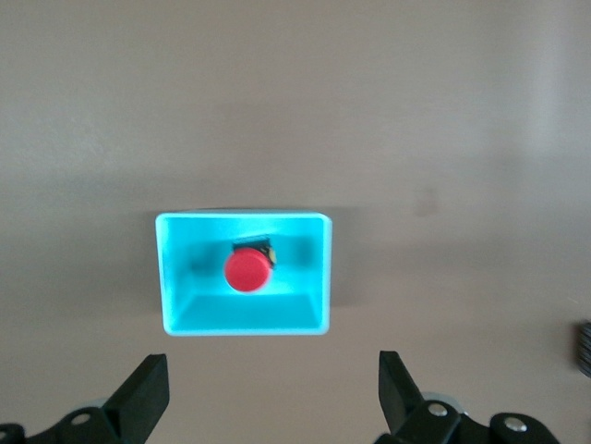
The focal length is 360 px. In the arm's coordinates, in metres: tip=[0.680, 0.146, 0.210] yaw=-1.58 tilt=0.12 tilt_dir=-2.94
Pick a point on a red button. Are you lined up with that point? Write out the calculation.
Red button: at (247, 270)
Where the gripper would land: (283, 244)
Gap right in the picture ~ -0.029 m
Gap up in the picture ~ 0.000 m
Picture right, in the arm's axes = (cos(yaw), sin(yaw)) = (cos(-1.58), sin(-1.58)) = (-0.009, -1.000)
Picture up, in the arm's axes = (-sin(yaw), cos(yaw)) = (1.000, -0.009)
Move = gap right * picture right + gap up * picture up = -0.029 * (-0.009, -1.000) + 0.000 * (1.000, -0.009) = (0.000, 0.029) m
Target = tip + move = (0.680, 0.146) + (0.000, 0.029) = (0.680, 0.175) m
Distance to move = sqrt(0.000**2 + 0.029**2) = 0.029 m
Lined up (within 0.02 m)? 0.029 >= 0.02, so no
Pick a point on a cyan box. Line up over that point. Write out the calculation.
Cyan box: at (201, 305)
Where the gripper would land: (283, 244)
Gap right in the picture ~ -0.083 m
Gap up in the picture ~ -0.055 m
Picture right, in the arm's axes = (cos(yaw), sin(yaw)) = (cos(-1.58), sin(-1.58)) = (-0.009, -1.000)
Picture up, in the arm's axes = (-sin(yaw), cos(yaw)) = (1.000, -0.009)
Move = gap right * picture right + gap up * picture up = -0.083 * (-0.009, -1.000) + (-0.055) * (1.000, -0.009) = (-0.054, 0.083) m
Target = tip + move = (0.680, 0.146) + (-0.054, 0.083) = (0.626, 0.229) m
Distance to move = sqrt((-0.054)**2 + 0.083**2) = 0.099 m
Lined up already (within 0.02 m)? 0.099 >= 0.02, so no
